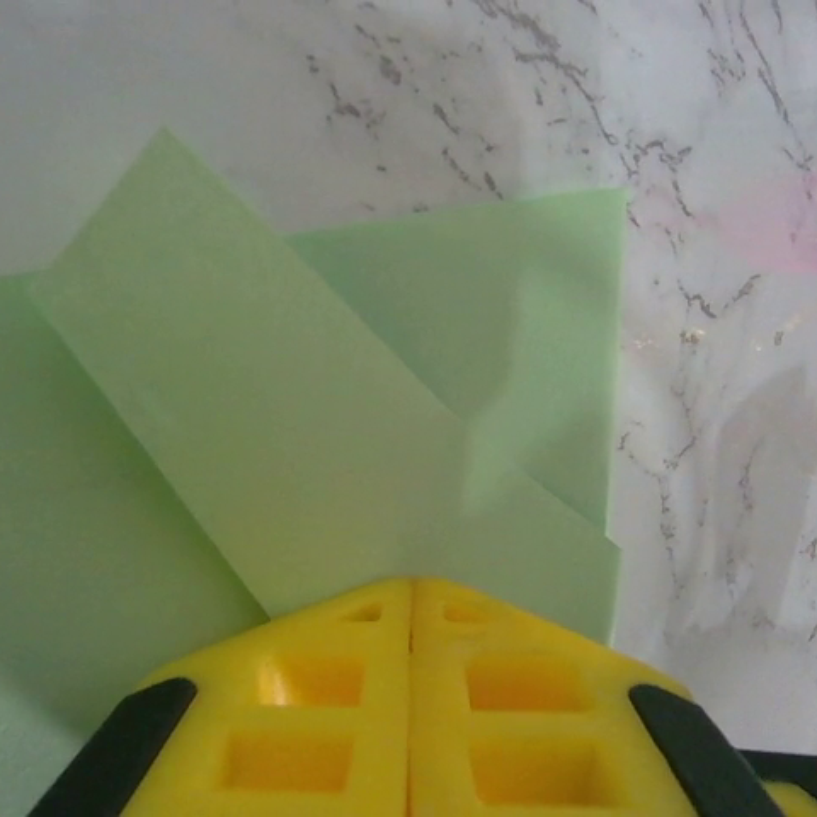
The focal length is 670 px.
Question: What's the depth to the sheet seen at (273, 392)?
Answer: Estimated at 0.071 metres.

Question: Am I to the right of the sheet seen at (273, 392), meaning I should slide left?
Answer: Yes

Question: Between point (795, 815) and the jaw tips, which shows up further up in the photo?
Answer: The jaw tips are further up in the photo.

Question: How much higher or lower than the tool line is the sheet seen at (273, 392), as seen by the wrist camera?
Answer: A correction of 0.039 metres up.

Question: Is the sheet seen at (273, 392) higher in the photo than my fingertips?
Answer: Yes.

